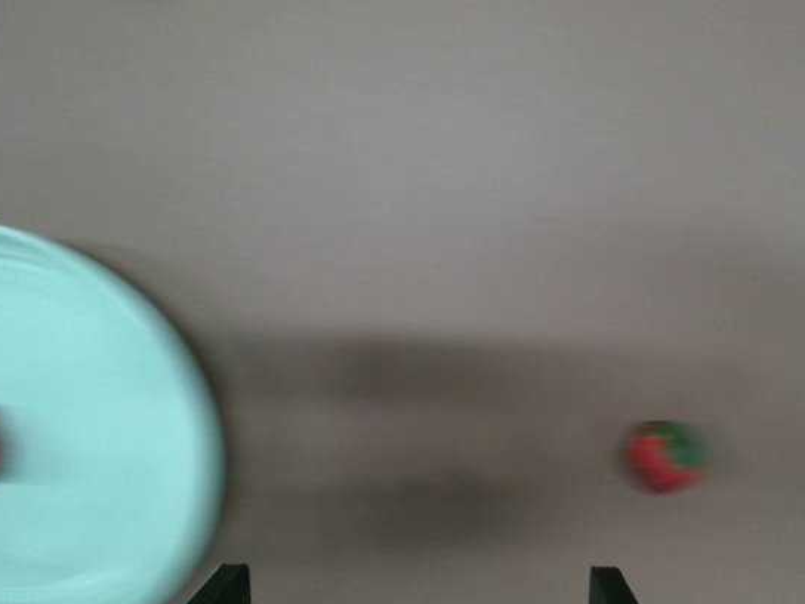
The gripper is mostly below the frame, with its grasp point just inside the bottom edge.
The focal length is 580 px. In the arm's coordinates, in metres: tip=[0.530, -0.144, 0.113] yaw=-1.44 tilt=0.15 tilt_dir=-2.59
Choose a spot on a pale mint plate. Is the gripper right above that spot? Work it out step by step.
Pale mint plate: pixel (99, 502)
Where the gripper would land: (421, 434)
Offset right in the image ~ -0.154 m
Offset up in the image ~ -0.025 m
Image right, in the arm's axes = (cos(yaw), sin(yaw)) = (cos(-1.44), sin(-1.44)) = (0.130, -0.991)
Image up, in the arm's axes = (-sin(yaw), cos(yaw)) = (0.991, 0.130)
Move = offset right * image right + offset up * image up = -0.154 * (0.130, -0.991) + (-0.025) * (0.991, 0.130) = (-0.045, 0.149) m
New position = tip + move = (0.530, -0.144) + (-0.045, 0.149) = (0.485, 0.005) m
Distance to move = sqrt((-0.045)**2 + 0.149**2) = 0.156 m
Lined up (within 0.02 m)? 0.156 >= 0.02, so no
